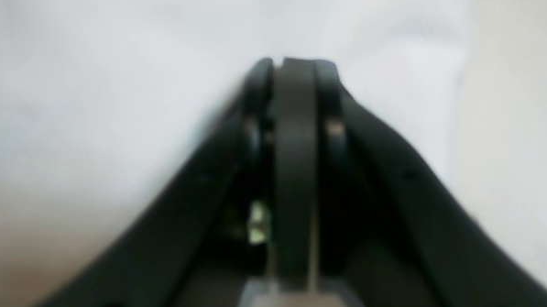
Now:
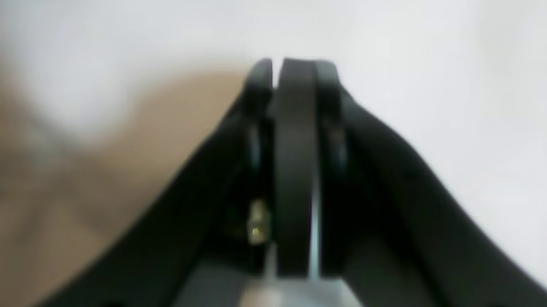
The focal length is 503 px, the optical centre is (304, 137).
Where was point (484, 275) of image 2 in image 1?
on the gripper
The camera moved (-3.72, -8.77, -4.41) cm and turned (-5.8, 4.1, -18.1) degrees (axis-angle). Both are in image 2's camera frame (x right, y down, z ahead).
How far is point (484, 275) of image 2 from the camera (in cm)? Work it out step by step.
Same point in image 1: it moves with the camera, so can't triangulate
Depth ≈ 6.3 cm
